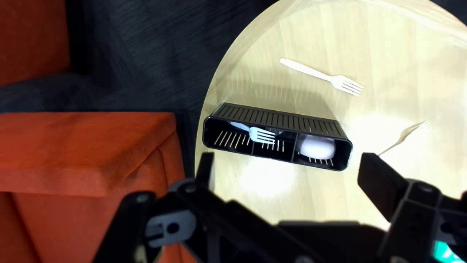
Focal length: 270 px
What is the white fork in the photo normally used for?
A fork is normally used for picking up and eating food.
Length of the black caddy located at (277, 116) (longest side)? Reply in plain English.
It's 25.8 cm long.
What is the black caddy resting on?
On the pale, rounded table
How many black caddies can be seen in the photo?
There is one black caddy.
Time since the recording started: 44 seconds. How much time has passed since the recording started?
44 seconds have passed since the recording started.
